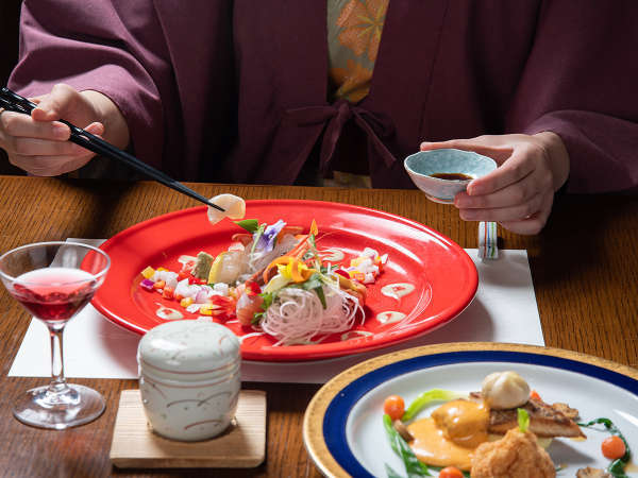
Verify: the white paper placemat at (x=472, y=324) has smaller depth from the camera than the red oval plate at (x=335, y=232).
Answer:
Yes
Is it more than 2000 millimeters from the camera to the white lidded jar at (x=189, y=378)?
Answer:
No
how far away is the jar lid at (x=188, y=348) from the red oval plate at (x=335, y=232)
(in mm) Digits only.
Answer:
382
